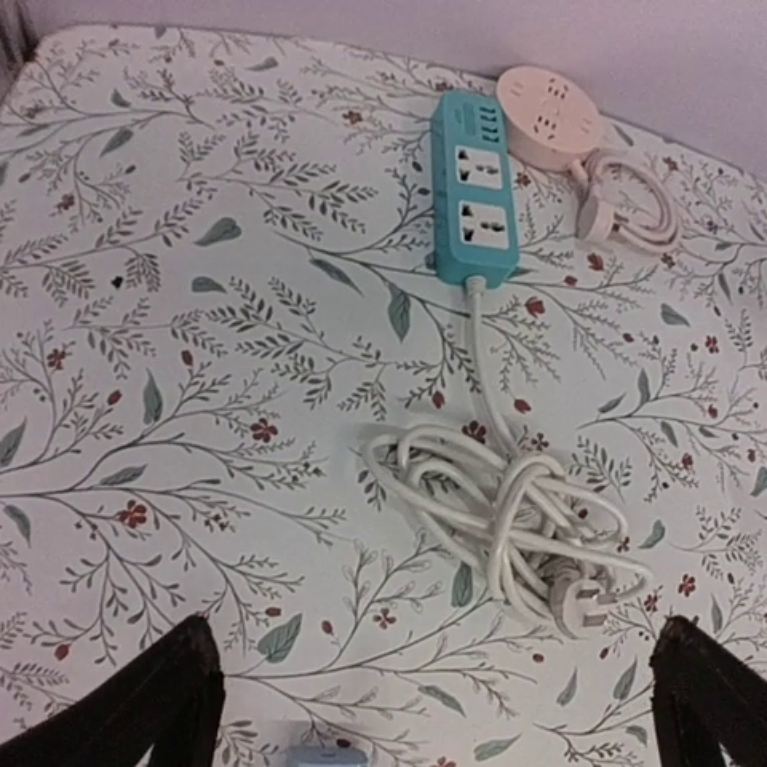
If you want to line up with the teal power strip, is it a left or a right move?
Right

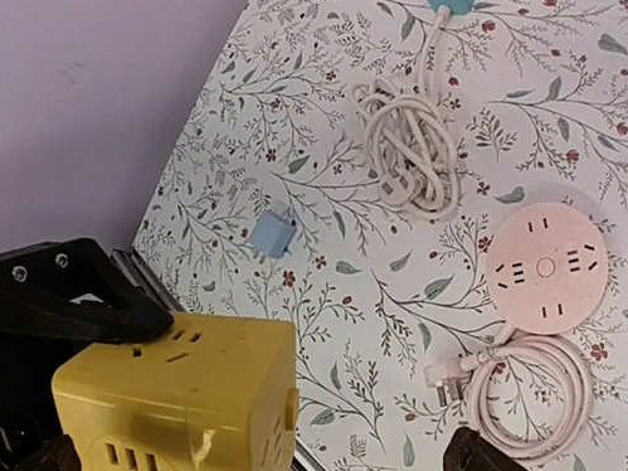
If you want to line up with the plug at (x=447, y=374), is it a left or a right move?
Right

